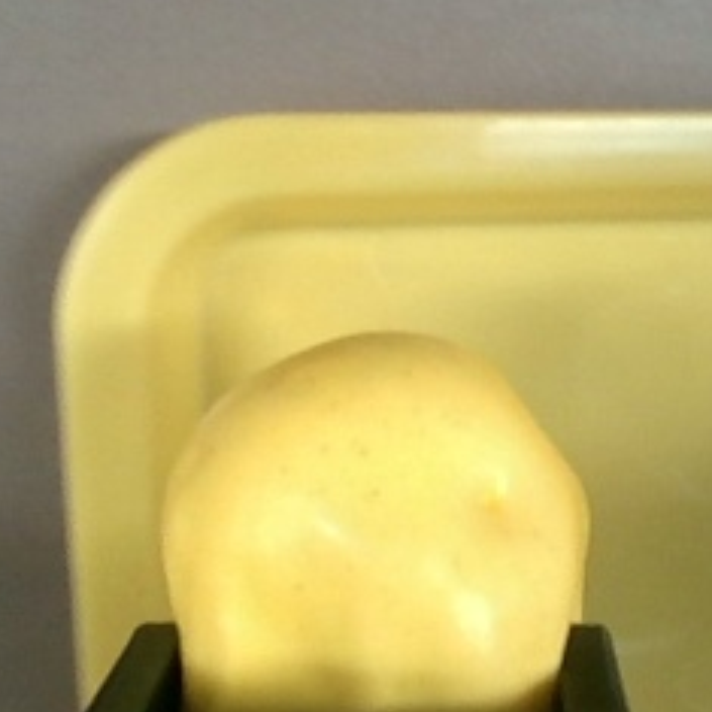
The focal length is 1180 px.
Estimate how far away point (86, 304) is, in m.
0.208
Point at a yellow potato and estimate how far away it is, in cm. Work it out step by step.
Location: (371, 634)
Opposite edges: (186, 671), (563, 639)
Span in the image = √((563 − 186)² + (671 − 639)²) = 378 px
Real span ≈ 4.6 cm
Depth = focal length × real span ÷ span in the image = 1180 × 4.6 ÷ 378 = 14.4 cm
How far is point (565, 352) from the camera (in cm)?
23.7
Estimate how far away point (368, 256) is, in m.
0.227
